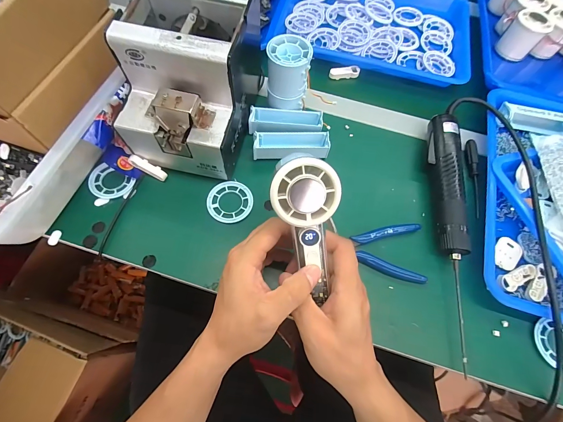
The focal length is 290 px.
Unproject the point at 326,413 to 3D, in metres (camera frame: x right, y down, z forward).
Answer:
(0.071, 0.319, 0.449)

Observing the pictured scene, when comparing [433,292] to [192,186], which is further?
[192,186]

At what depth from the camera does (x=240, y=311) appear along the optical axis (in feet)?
0.805

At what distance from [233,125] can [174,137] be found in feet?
0.226

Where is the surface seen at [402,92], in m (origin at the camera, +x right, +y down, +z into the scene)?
(0.207, -0.203, 0.490)

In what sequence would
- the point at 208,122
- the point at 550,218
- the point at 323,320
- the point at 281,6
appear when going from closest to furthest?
the point at 323,320 → the point at 208,122 → the point at 550,218 → the point at 281,6

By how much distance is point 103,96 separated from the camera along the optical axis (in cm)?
31.5

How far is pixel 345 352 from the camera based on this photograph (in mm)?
247

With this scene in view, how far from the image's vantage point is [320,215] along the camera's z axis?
0.240m

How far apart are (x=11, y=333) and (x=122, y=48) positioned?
0.960 m

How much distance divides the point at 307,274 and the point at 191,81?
0.235m

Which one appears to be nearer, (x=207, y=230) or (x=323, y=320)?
(x=323, y=320)

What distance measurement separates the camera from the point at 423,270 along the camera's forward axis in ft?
1.160

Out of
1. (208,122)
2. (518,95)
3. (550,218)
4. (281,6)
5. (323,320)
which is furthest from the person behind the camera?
(518,95)

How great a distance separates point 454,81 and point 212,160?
409mm

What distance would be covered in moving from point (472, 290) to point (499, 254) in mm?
62

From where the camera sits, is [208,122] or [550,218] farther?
[550,218]

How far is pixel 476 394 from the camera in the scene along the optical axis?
670mm

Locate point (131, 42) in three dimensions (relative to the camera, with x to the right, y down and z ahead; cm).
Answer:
(-14.5, -16.3, 27.7)

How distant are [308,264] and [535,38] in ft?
1.853

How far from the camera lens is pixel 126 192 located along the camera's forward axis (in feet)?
1.187

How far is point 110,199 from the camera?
1.180 ft

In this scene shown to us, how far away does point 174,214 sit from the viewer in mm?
397
